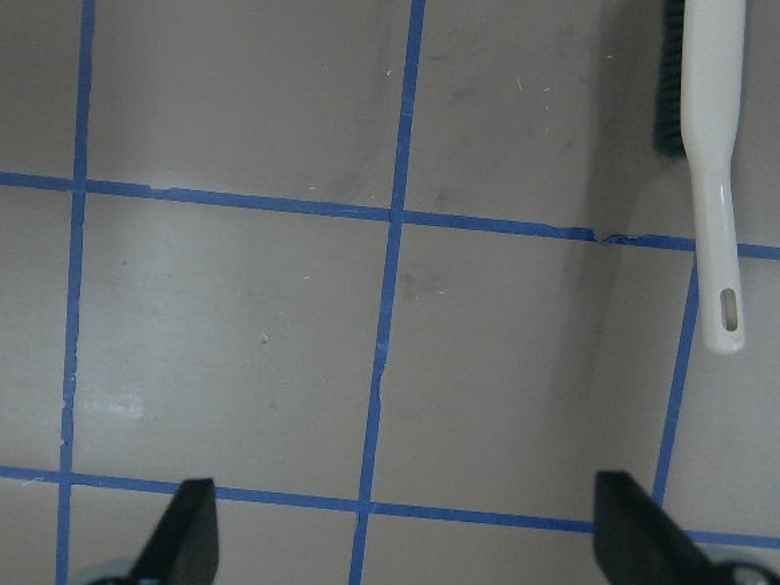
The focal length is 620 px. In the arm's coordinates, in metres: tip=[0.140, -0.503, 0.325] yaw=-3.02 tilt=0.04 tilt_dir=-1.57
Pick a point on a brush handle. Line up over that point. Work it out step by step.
Brush handle: at (721, 316)
Where the gripper would land: (371, 313)
Gap right in the picture ≈ 0.223 m
Gap up in the picture ≈ 0.006 m
Picture right, in the arm's axes = (cos(yaw), sin(yaw)) = (cos(-3.02), sin(-3.02)) = (-0.993, -0.121)
Picture up, in the arm's axes = (-sin(yaw), cos(yaw)) = (0.121, -0.993)
Move = gap right · picture right + gap up · picture up = 0.223 · (-0.993, -0.121) + 0.006 · (0.121, -0.993) = (-0.221, -0.033) m
Goal = tip + move = (0.140, -0.503) + (-0.221, -0.033) = (-0.081, -0.536) m
Distance to move = √((-0.221)² + (-0.033)²) = 0.223 m
Already lined up (within 0.02 m)? 0.223 ≥ 0.02, so no
